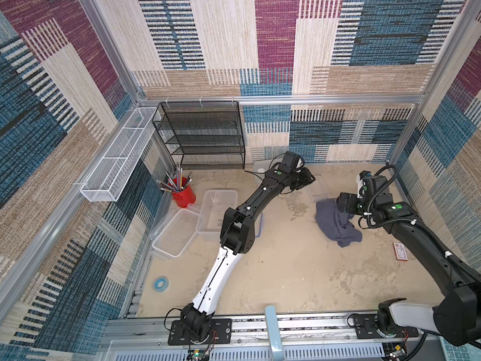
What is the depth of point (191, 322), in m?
0.65
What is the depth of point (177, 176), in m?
1.02
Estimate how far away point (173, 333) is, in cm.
74.3
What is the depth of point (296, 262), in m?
0.90
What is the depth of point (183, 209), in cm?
104.8
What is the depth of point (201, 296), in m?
0.66
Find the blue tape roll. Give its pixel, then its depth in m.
(160, 284), 0.847 m
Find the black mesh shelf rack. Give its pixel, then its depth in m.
(202, 138), 1.137 m
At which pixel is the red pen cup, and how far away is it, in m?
(183, 197), 1.005 m
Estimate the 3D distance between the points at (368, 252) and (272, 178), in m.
0.51
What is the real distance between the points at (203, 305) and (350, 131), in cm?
96.7
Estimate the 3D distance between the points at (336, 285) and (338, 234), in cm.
19.0
